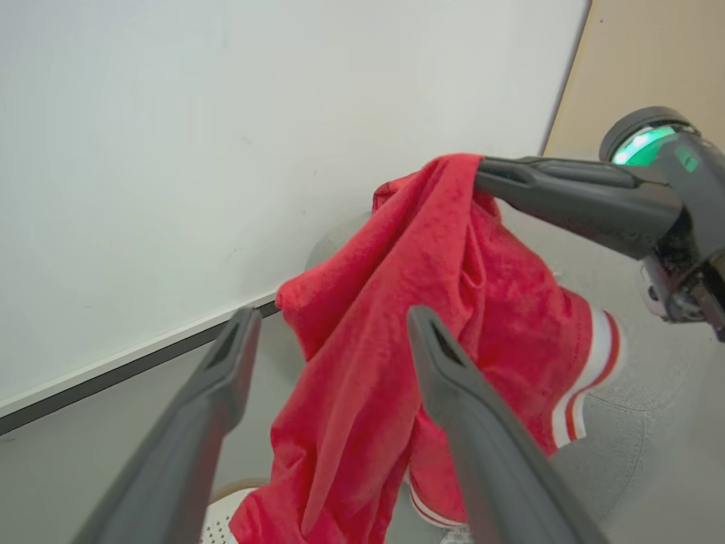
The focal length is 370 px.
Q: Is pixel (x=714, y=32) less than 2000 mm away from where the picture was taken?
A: Yep.
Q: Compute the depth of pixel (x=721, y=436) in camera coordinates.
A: Roughly 657 mm.
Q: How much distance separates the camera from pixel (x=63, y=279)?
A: Roughly 559 mm.
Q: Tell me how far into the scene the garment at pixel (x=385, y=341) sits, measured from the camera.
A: Roughly 149 mm.
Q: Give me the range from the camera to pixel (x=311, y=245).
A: Roughly 935 mm.
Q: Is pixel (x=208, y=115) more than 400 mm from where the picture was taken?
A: Yep.
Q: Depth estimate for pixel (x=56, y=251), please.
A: Roughly 536 mm.
